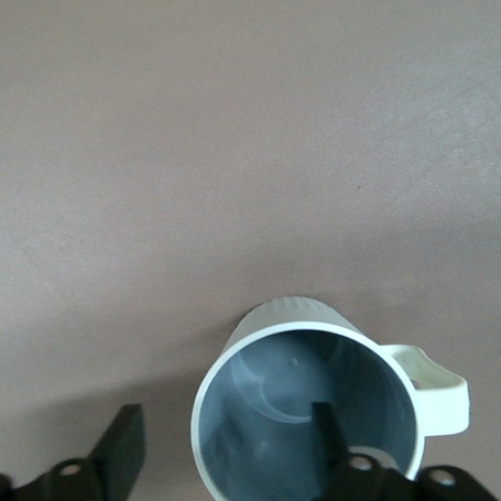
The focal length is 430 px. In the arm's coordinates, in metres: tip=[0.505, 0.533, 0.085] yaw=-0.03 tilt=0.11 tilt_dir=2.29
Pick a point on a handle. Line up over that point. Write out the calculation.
Handle: at (442, 402)
Going straight down, the gripper lands at: (243, 369)
Offset right in the picture ≈ 0.084 m
Offset up in the picture ≈ 0.006 m (as if seen from straight overhead; perspective puts the point's pixel below the landing spot)
Picture right, in the arm's axes = (cos(yaw), sin(yaw)) = (cos(-0.03), sin(-0.03)) = (1.000, -0.030)
Picture up, in the arm's axes = (-sin(yaw), cos(yaw)) = (0.030, 1.000)
Move = offset right * picture right + offset up * picture up = 0.084 * (1.000, -0.030) + 0.006 * (0.030, 1.000) = (0.084, 0.003) m
Target = tip + move = (0.505, 0.533) + (0.084, 0.003) = (0.589, 0.536) m
Length of the move = sqrt(0.084^2 + 0.003^2) = 0.084 m
Lined up before the move (within 0.02 m)? 0.084 >= 0.02, so no
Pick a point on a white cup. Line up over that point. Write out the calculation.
White cup: at (294, 355)
Going straight down, the gripper lands at: (243, 369)
Offset right in the picture ≈ 0.028 m
Offset up in the picture ≈ 0.008 m
Picture right, in the arm's axes = (cos(yaw), sin(yaw)) = (cos(-0.03), sin(-0.03)) = (1.000, -0.030)
Picture up, in the arm's axes = (-sin(yaw), cos(yaw)) = (0.030, 1.000)
Move = offset right * picture right + offset up * picture up = 0.028 * (1.000, -0.030) + 0.008 * (0.030, 1.000) = (0.028, 0.007) m
Target = tip + move = (0.505, 0.533) + (0.028, 0.007) = (0.533, 0.540) m
Length of the move = sqrt(0.028^2 + 0.007^2) = 0.029 m
Lined up before the move (within 0.02 m)? 0.029 >= 0.02, so no
